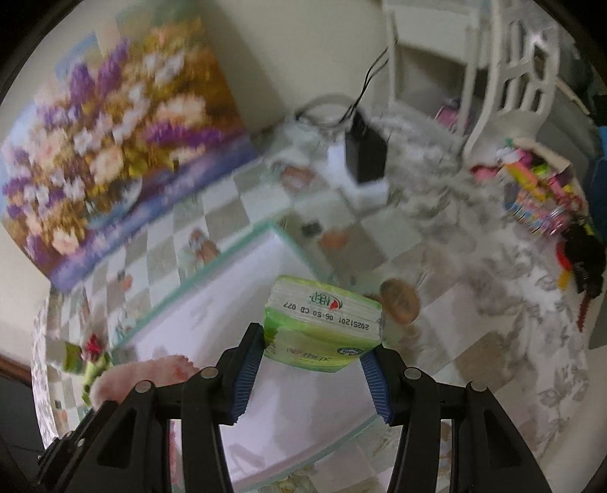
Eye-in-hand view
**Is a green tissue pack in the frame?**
yep

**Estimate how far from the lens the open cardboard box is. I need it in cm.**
This image doesn't seem to have an open cardboard box in it.

